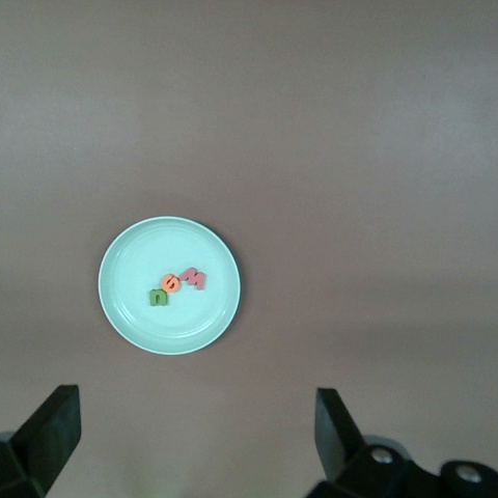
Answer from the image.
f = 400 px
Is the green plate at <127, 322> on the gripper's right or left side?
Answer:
Left, I think.
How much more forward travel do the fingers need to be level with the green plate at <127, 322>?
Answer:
Estimated 41.6 cm.
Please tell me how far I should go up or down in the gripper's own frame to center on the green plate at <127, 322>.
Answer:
Move 9.3 cm down.
